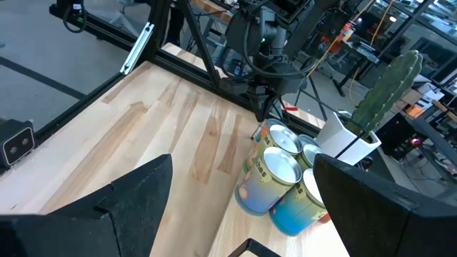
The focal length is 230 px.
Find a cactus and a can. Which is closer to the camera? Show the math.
Cactus: pixel (394, 83), depth ≈ 50.6 cm
Can: pixel (275, 173), depth ≈ 33.0 cm
Comparison: 33.0 < 50.6
Closer: can
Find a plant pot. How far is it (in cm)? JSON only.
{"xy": [333, 138], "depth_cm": 59.5}
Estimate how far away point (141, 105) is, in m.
0.518
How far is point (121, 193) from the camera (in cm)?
6.8
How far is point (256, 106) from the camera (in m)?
0.482
